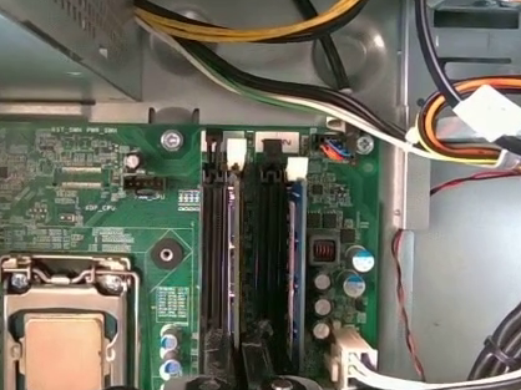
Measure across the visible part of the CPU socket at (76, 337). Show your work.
Actual size ~ 5.0 cm
Edge pixels: (2, 341), (137, 334)
Size in the image = sqrt((137 - 2)**2 + (341 - 334)**2) = 135 px
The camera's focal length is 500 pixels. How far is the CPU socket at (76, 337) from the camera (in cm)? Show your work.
Distance from the camera = focal length * actual size / size in the image = 500 * 5.0 / 135 = 18.5 cm
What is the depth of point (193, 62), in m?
0.179
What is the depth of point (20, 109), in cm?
19.1
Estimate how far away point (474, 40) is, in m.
0.190
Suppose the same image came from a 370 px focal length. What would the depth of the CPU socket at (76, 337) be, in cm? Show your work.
Distance from the camera = focal length * actual size / size in the image = 370 * 5.0 / 135 = 13.7 cm
